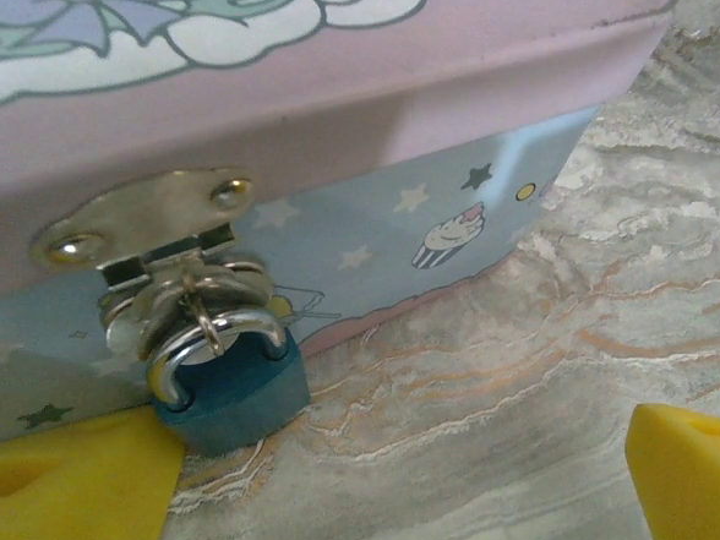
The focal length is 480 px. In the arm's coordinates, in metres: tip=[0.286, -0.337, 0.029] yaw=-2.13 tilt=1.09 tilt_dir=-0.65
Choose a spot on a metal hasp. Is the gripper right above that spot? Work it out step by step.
Metal hasp: pixel (148, 219)
Where the gripper would land: (395, 447)
Offset right in the picture ≈ -0.036 m
Offset up in the picture ≈ 0.007 m
Picture right, in the arm's axes = (cos(yaw), sin(yaw)) = (cos(-2.13), sin(-2.13)) = (-0.531, -0.848)
Picture up, in the arm's axes = (-sin(yaw), cos(yaw)) = (0.848, -0.531)
Move = offset right × picture right + offset up × picture up = -0.036 × (-0.531, -0.848) + 0.007 × (0.848, -0.531) = (0.025, 0.027) m
Target = tip + move = (0.286, -0.337) + (0.025, 0.027) = (0.311, -0.310) m
Length of the move = √(0.025² + 0.027²) = 0.037 m
Lined up (within 0.02 m)? 0.037 ≥ 0.02, so no
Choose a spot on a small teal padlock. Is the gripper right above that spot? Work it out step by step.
Small teal padlock: pixel (234, 391)
Where the gripper would land: (395, 447)
Offset right in the picture ≈ -0.031 m
Offset up in the picture ≈ 0.002 m
Picture right, in the arm's axes = (cos(yaw), sin(yaw)) = (cos(-2.13), sin(-2.13)) = (-0.531, -0.848)
Picture up, in the arm's axes = (-sin(yaw), cos(yaw)) = (0.848, -0.531)
Move = offset right × picture right + offset up × picture up = -0.031 × (-0.531, -0.848) + 0.002 × (0.848, -0.531) = (0.018, 0.025) m
Target = tip + move = (0.286, -0.337) + (0.018, 0.025) = (0.304, -0.312) m
Length of the move = √(0.018² + 0.025²) = 0.031 m
Lined up (within 0.02 m)? 0.031 ≥ 0.02, so no
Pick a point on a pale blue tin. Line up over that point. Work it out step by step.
Pale blue tin: pixel (404, 202)
Where the gripper would land: (395, 447)
Offset right in the picture ≈ -0.005 m
Offset up in the picture ≈ 0.027 m
Picture right, in the arm's axes = (cos(yaw), sin(yaw)) = (cos(-2.13), sin(-2.13)) = (-0.531, -0.848)
Picture up, in the arm's axes = (-sin(yaw), cos(yaw)) = (0.848, -0.531)
Move = offset right × picture right + offset up × picture up = -0.005 × (-0.531, -0.848) + 0.027 × (0.848, -0.531) = (0.026, -0.010) m
Target = tip + move = (0.286, -0.337) + (0.026, -0.010) = (0.312, -0.347) m
Length of the move = √(0.026² + (-0.010)²) = 0.028 m
Lined up to begin with (within 0.02 m)? 0.028 ≥ 0.02, so no
